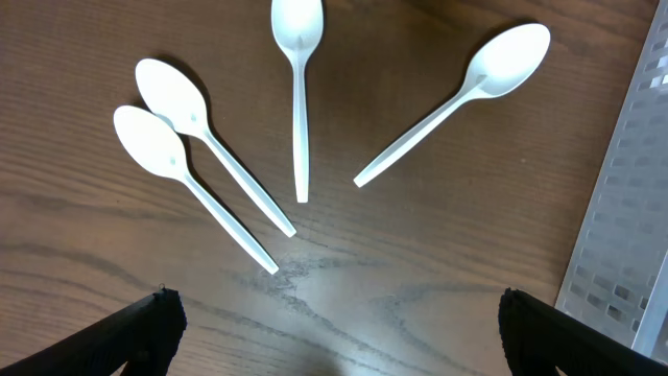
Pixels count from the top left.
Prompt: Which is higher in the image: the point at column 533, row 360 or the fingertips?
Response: The fingertips.

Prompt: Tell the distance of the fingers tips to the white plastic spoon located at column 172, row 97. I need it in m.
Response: Approximately 0.221 m.

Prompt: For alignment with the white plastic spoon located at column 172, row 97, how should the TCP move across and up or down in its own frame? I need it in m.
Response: Left by 0.122 m; up by 0.023 m.

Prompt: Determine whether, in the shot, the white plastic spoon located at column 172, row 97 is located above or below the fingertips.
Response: Above.

